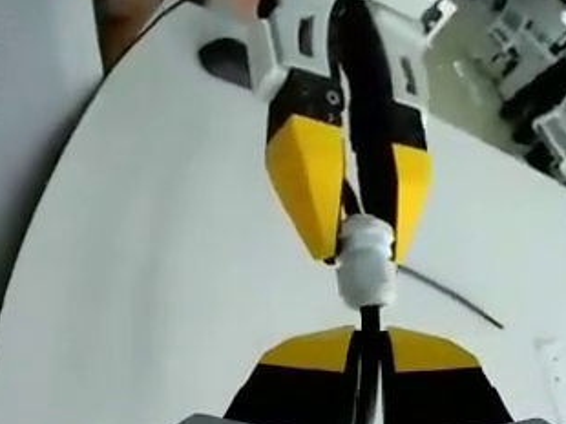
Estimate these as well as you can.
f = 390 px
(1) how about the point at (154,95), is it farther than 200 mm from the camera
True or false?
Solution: true
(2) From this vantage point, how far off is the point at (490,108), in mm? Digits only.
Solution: 3160
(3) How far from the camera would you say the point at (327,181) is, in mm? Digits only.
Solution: 133
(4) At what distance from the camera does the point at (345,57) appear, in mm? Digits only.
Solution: 180
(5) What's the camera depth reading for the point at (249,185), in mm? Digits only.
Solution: 371
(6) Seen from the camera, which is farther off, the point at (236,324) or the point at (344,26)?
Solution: point at (236,324)
